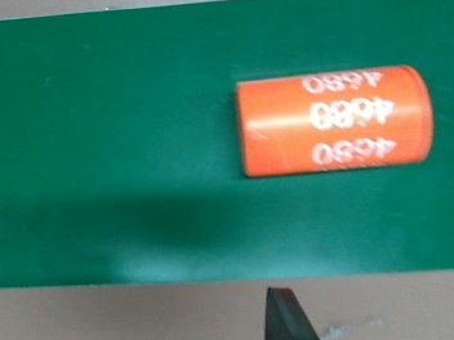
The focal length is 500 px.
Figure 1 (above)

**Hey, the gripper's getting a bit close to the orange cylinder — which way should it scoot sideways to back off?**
Left.

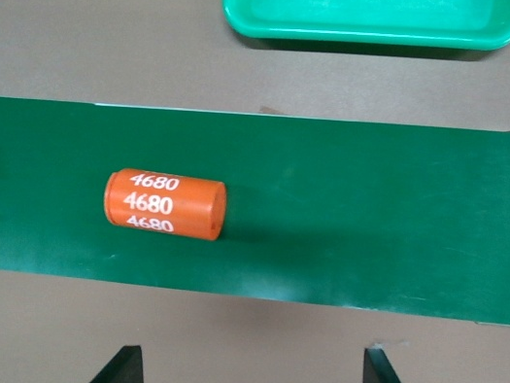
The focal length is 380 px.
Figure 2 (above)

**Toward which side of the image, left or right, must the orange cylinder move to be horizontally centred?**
Right.

